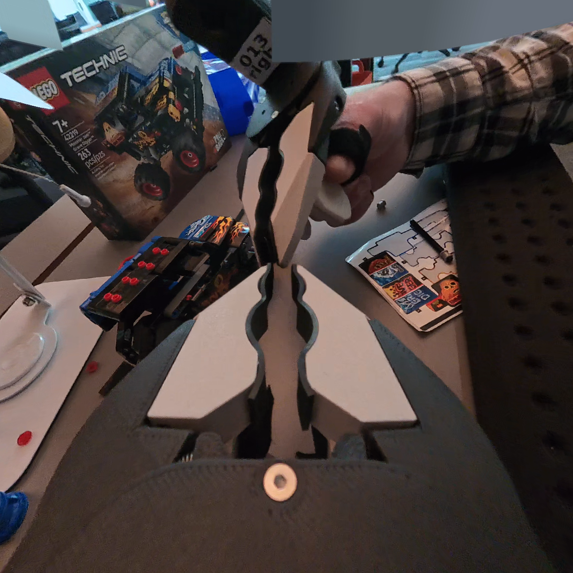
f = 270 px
How far into the scene is the plaid sleeve at (498, 91), counting from the camera (centimetres)? Just the number.
22.6

Work out whether the sticker sheet at (409, 281) or the spot at pixel (87, 249) is the more distant one.
spot at pixel (87, 249)

Determine whether the spot at pixel (180, 445) is located at a distance greater than 3cm from the camera. True or false?
True

distance camera the Lego box at (118, 122)
Answer in centimetres. Just the number.
31.9

Estimate depth: the spot at pixel (155, 41). Answer in centimetres. Just the number.
34.3

Of the two, the spot at pixel (106, 218) and the spot at pixel (32, 69), which is closest to the camera?
spot at pixel (32, 69)

how far away is the sticker sheet at (409, 281) from the Lego box at (118, 122)
Answer in centimetres. Just the number.
36.8

The spot at pixel (534, 66) is how far from the camera (centimetres)? Just the number.
22.2

